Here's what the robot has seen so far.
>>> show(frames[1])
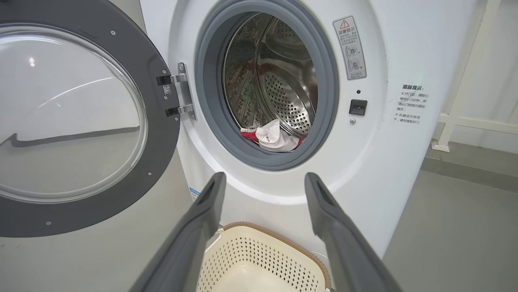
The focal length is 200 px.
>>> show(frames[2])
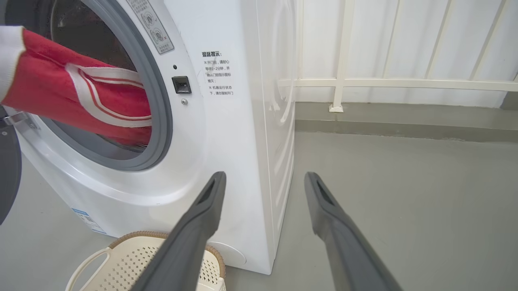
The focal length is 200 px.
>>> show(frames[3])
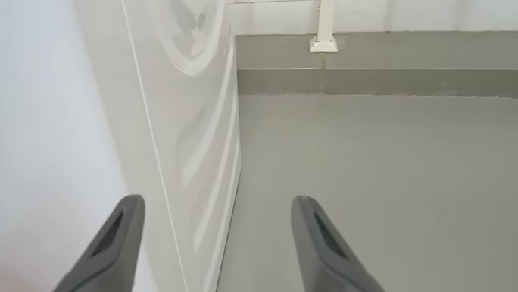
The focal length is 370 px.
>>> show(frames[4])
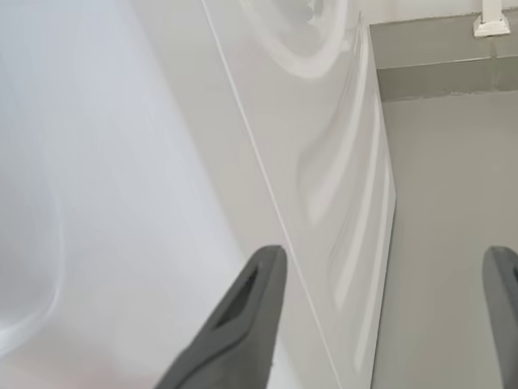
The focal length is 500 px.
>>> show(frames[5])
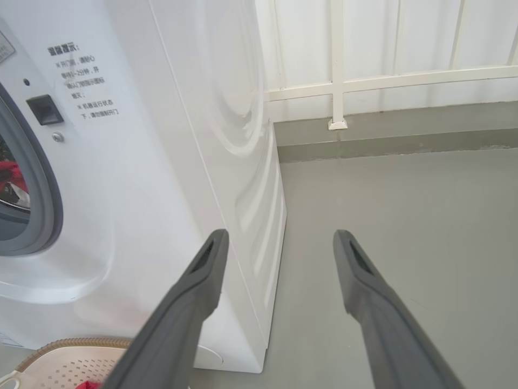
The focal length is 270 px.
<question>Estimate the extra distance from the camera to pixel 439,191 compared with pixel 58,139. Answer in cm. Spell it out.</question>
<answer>fifty-five centimetres</answer>
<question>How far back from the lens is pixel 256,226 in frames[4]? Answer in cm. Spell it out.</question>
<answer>twenty-eight centimetres</answer>
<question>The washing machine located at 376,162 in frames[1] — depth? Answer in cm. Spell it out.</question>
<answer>thirty centimetres</answer>
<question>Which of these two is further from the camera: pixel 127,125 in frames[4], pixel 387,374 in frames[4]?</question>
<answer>pixel 387,374 in frames[4]</answer>
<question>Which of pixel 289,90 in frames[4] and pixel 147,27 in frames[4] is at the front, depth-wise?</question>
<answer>pixel 147,27 in frames[4]</answer>
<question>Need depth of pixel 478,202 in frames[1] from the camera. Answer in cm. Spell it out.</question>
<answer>seventy-six centimetres</answer>
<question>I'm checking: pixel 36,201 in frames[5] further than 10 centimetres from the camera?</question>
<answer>yes</answer>
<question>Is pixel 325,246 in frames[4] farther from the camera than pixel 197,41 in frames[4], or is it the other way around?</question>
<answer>pixel 325,246 in frames[4]</answer>
